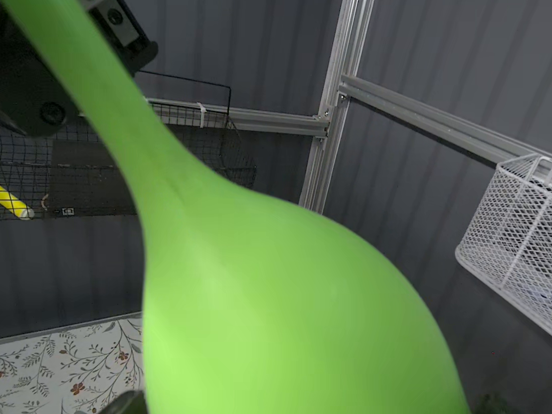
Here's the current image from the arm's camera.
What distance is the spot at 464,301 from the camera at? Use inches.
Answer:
About 19.1 inches.
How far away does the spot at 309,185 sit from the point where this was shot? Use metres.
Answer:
Its depth is about 0.796 metres.
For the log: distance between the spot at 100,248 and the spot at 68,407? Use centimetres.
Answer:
Looks like 25.0 centimetres.
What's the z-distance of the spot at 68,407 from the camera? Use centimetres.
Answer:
I'd say 52.3 centimetres.
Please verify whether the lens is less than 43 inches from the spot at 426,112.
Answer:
yes
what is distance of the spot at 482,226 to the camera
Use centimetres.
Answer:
33.5 centimetres from the camera.
